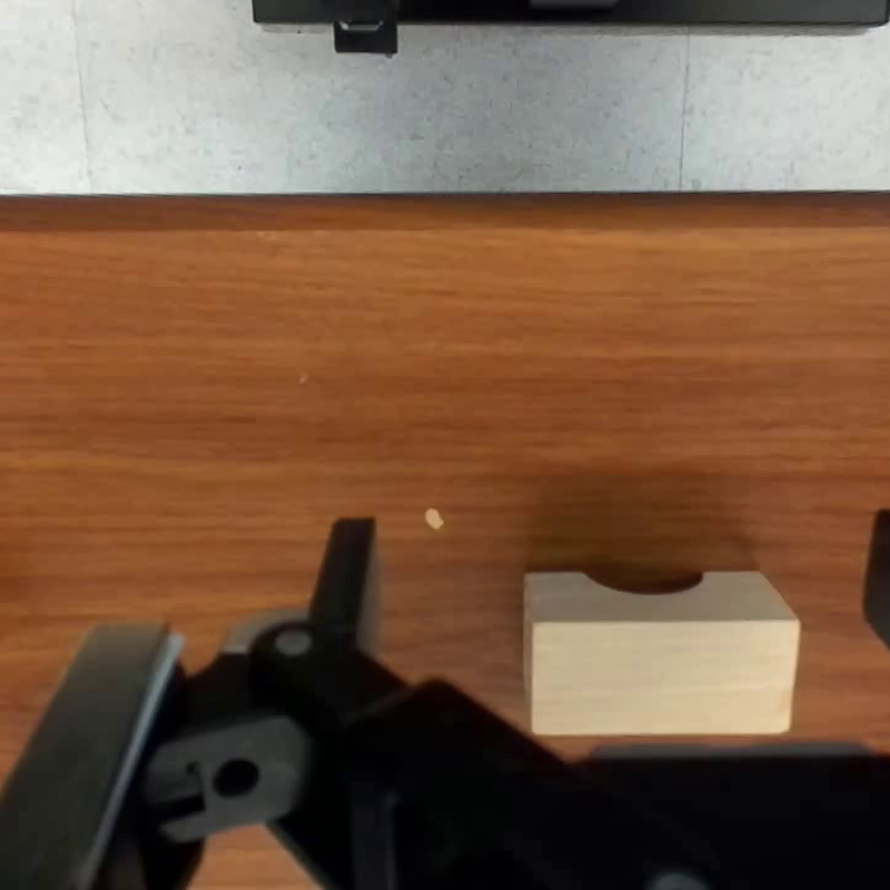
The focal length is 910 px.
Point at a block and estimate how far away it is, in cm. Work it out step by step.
Location: (647, 663)
Endpoints: (525, 654), (797, 652)
Apparent size = sqrt((797 - 525)**2 + (654 - 652)**2) = 272 px
Physical size ~ 5.9 cm
Distance = focal length * physical size / apparent size = 910 * 5.9 / 272 = 19.7 cm
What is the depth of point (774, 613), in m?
0.20
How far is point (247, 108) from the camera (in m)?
0.90
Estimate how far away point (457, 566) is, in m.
0.23
